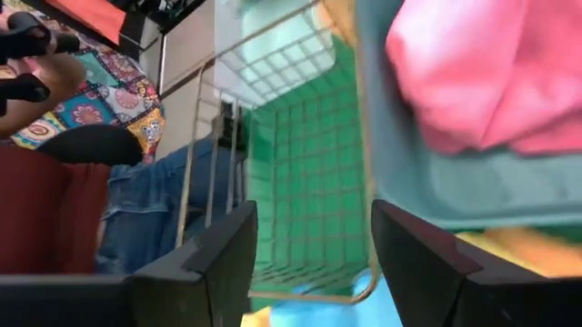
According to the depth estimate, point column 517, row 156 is 0.268 m from the camera.
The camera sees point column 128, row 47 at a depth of 2.889 m.
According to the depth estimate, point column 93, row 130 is 0.741 m from the camera.
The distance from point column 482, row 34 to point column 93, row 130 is 0.826 m.
